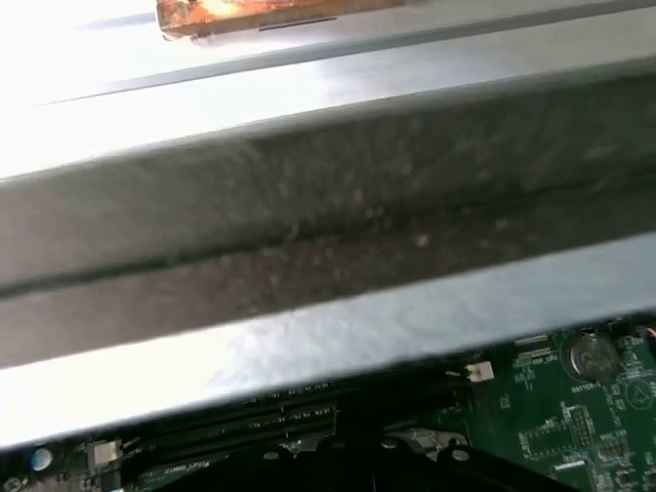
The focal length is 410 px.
The camera is separated from pixel (345, 334) by 3 cm.
The depth of pixel (75, 247) is 3 cm.
Between pixel (281, 73) and pixel (423, 30), the distance is 9 cm.
The estimated depth of pixel (538, 109) from the camera is 3 cm.
